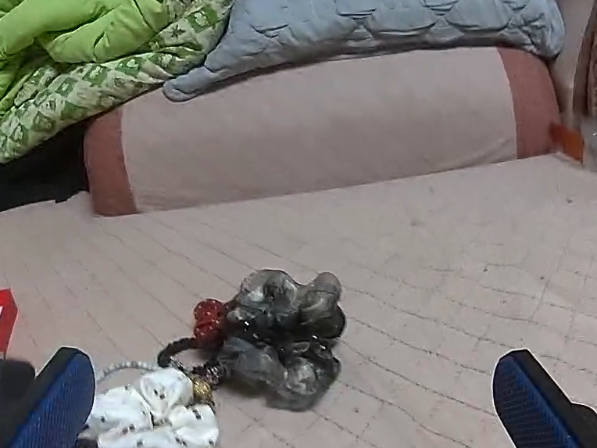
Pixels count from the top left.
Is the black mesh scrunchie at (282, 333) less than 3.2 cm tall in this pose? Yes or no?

No

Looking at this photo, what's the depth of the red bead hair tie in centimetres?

40.6 cm

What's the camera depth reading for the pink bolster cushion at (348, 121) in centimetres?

71.8 cm

